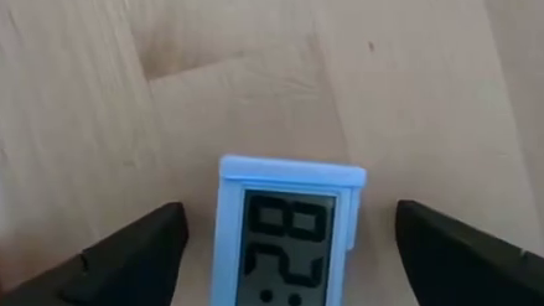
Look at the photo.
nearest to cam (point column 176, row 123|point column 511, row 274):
Point column 511, row 274
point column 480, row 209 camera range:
108 millimeters
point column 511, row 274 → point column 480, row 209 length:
45 millimeters
